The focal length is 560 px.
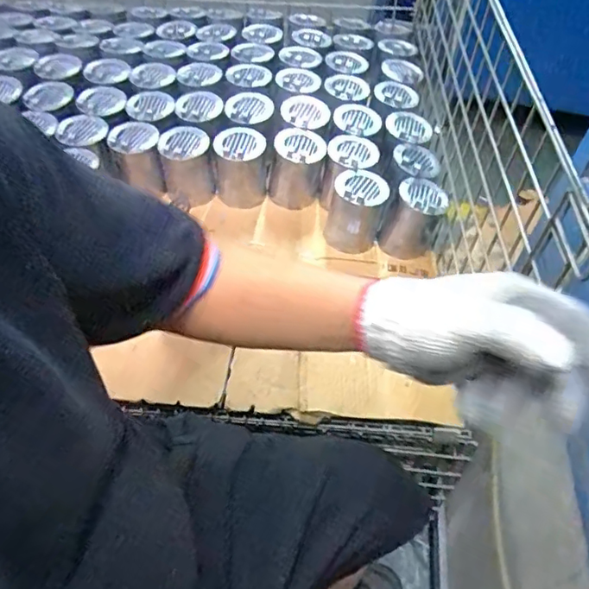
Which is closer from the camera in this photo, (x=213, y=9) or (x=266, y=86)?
(x=266, y=86)

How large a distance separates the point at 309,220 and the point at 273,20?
0.558 metres

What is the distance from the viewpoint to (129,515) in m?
0.416

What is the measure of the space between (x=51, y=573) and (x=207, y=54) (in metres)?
1.037

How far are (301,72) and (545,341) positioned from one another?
2.943ft

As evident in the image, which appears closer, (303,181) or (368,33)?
(303,181)

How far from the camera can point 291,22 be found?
50.08 inches

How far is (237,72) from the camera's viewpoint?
1.069 meters

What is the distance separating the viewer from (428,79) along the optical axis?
1.144 m

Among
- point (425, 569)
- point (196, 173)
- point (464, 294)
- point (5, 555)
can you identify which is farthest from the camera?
point (425, 569)

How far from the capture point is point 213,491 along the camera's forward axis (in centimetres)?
52.0

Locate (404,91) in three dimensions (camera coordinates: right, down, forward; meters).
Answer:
(0.216, -0.396, 1.087)

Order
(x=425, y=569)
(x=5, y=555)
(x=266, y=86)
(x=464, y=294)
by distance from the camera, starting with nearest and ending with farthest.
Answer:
(x=5, y=555) → (x=464, y=294) → (x=266, y=86) → (x=425, y=569)

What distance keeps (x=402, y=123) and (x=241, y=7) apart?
21.34 inches

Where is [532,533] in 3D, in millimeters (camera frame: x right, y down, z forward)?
(296, 297, 691)

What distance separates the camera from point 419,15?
1228 millimetres

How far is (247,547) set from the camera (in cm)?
60.4

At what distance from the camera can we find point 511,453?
0.748 m

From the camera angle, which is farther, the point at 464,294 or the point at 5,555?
the point at 464,294

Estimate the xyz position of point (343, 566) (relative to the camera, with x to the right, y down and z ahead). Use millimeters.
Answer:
(58, 324, 662)

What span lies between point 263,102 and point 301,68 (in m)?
0.142

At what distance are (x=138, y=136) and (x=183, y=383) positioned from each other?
459 mm

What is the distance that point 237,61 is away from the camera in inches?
43.90
